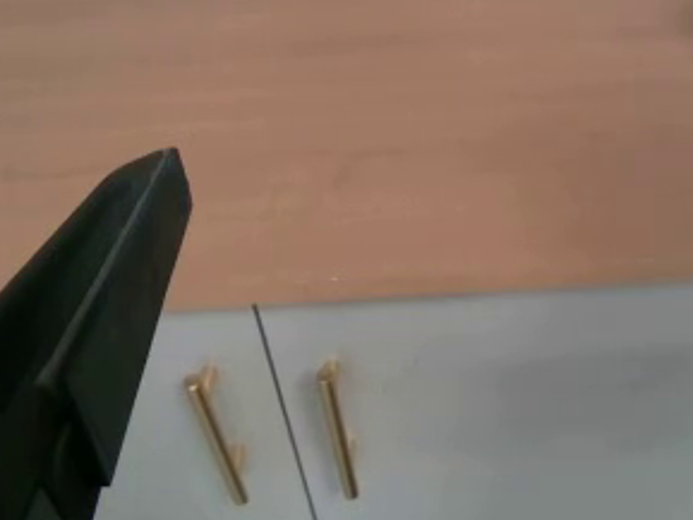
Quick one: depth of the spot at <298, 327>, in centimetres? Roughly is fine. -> 47 centimetres.
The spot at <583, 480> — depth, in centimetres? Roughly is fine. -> The depth is 62 centimetres.
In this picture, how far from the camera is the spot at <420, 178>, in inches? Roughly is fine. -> Estimated at 19 inches.
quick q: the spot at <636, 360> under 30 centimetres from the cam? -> No
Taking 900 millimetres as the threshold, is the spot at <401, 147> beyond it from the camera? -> No
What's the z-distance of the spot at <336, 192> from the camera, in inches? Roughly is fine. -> The depth is 19 inches.
